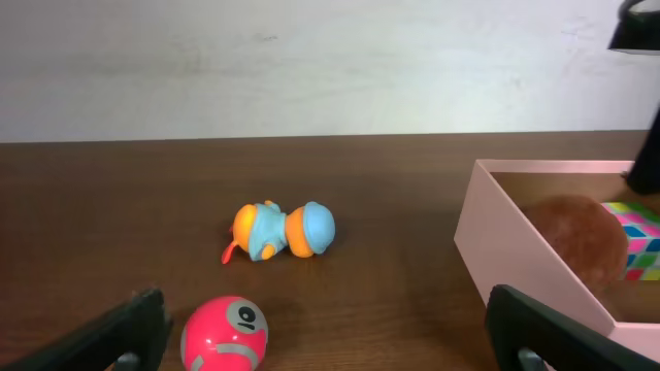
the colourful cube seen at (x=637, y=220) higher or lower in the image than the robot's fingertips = higher
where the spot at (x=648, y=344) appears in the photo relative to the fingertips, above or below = below
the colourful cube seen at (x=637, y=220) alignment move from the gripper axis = 29.8 cm to the right, 9.9 cm down
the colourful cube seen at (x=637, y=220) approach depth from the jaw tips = 20.5 cm
